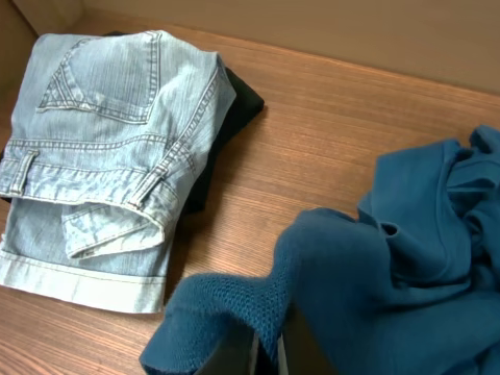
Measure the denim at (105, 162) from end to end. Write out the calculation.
Real span: about 29.6 cm
Opposite edges: (63, 299), (146, 32)
Span in pixels = sqrt((146 - 63)^2 + (299 - 32)^2) = 280 px
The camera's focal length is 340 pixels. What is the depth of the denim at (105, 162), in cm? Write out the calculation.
Distance = focal length * real span / span in pixels = 340 * 29.6 / 280 = 35.9 cm
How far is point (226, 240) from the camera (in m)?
0.38
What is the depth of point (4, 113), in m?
0.50
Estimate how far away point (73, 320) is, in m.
0.35
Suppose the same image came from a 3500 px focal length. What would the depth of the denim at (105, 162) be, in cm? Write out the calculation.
Distance = focal length * real span / span in pixels = 3500 * 29.6 / 280 = 370.0 cm
